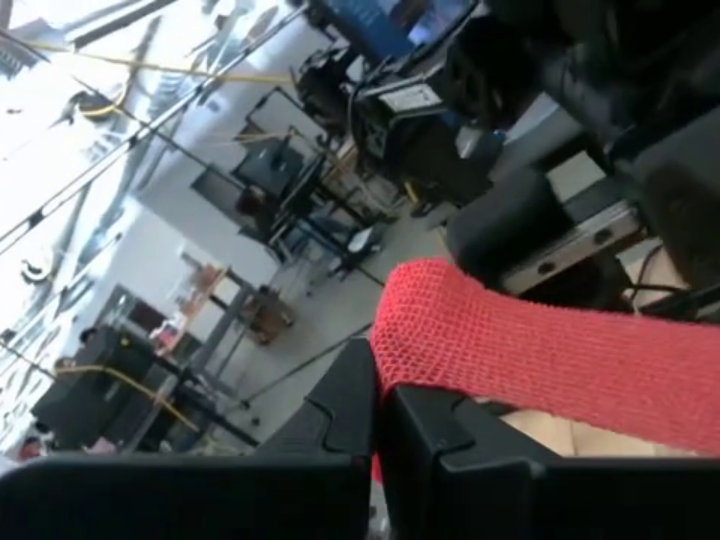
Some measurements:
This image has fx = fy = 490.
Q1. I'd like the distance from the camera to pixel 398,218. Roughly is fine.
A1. 479 cm.

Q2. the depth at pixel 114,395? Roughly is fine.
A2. 247 cm.

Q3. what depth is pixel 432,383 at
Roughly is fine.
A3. 8 cm.

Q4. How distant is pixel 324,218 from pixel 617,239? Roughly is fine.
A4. 470 cm.

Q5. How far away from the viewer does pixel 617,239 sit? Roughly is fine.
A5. 16 cm.

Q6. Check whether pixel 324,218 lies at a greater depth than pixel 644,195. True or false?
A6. True.

